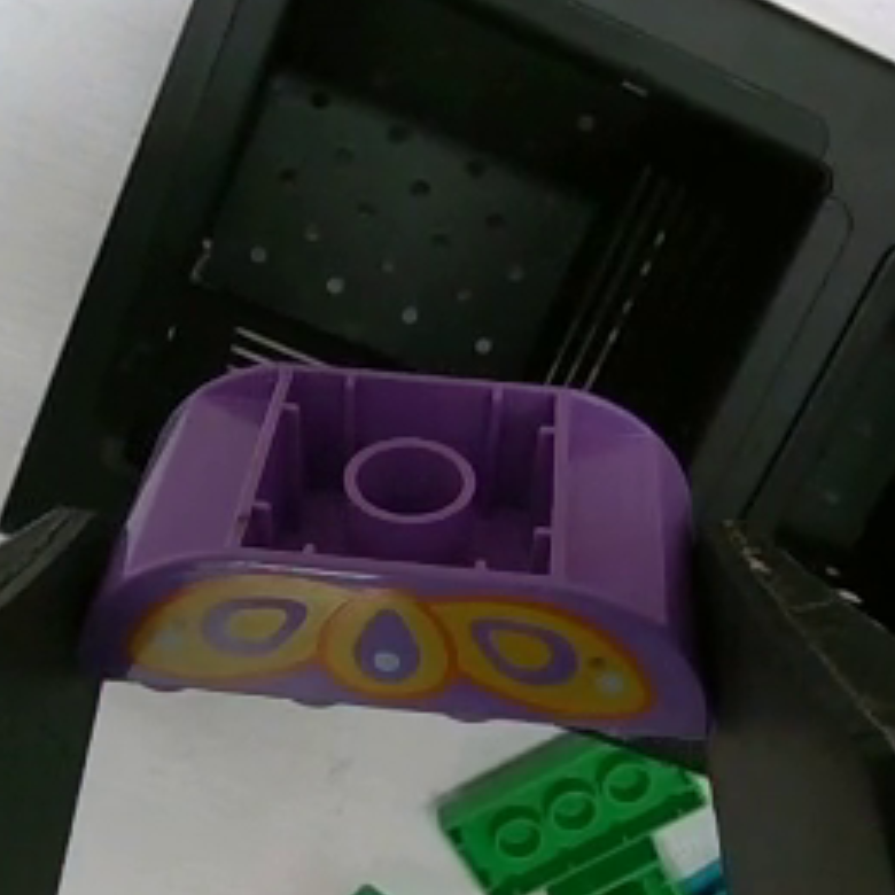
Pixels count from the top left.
Input: Not the length, the width: how wide is the purple lego at (383, 538)?
Output: About 3.6 cm.
Input: Farther one, the purple lego at (383, 538) or the green brick at (566, 803)?
Output: The green brick.
Input: Whats the length of the purple lego at (383, 538)
Output: About 5.6 cm.
Input: Roughly how far is the green brick at (566, 803) from the purple lego at (383, 538) in the actual scene?
Output: About 24.2 cm.
